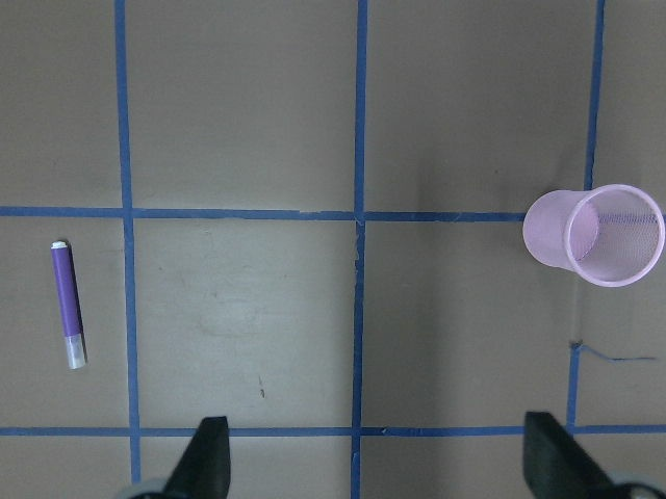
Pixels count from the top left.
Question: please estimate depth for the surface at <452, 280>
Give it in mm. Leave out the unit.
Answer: 514

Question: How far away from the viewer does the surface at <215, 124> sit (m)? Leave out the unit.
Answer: 0.493

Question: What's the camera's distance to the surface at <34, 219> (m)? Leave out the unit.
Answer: 0.510

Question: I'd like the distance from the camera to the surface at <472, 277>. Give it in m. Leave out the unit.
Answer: 0.513

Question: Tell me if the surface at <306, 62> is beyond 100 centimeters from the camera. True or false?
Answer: False.

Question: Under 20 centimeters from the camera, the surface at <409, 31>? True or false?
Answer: False.

